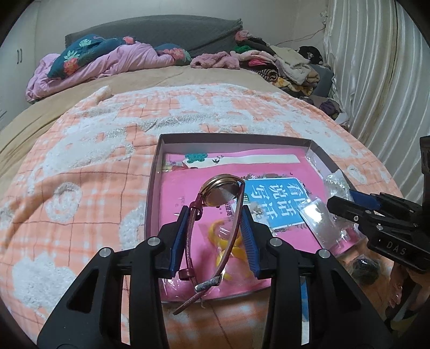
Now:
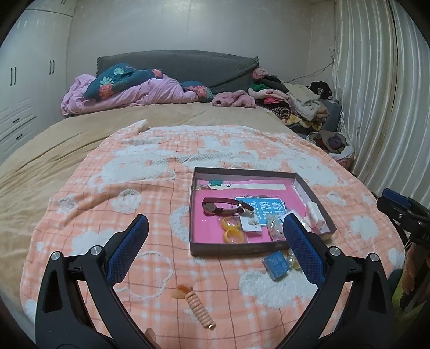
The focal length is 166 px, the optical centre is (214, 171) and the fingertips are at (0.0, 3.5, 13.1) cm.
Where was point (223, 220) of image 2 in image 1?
[212, 229]
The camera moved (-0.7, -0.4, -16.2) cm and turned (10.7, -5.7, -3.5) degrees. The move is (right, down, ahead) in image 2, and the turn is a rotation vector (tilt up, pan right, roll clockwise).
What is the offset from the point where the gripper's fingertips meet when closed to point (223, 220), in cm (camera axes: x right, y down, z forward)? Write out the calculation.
Same point in image 1: (212, 229)
Lens distortion: small
Corrected for the turn = (212, 229) rotated by (-10.7, 5.7, 3.5) degrees = (224, 267)
Parallax in y = 267 - 220 = 47 px
Pixels from centre = 267 - 171 = 96 px
Depth = (focal length * move down - pixels from centre * move ahead) / parallax = (166 * (-0.4) - 96 * (-16.2)) / 47 = (-66.4 - (-1555.2)) / 47 = 1488.8 / 47 = 31.7 cm
Right of the camera: about 1.7 cm
Down from the camera: about 9.7 cm
From the fingertips = (right, down, depth) - fingertips = (1.7, 9.7, 31.7) - (0.0, 3.5, 13.1) = (1.7, 6.2, 18.6) cm
Is that point where the fingertips would close? no
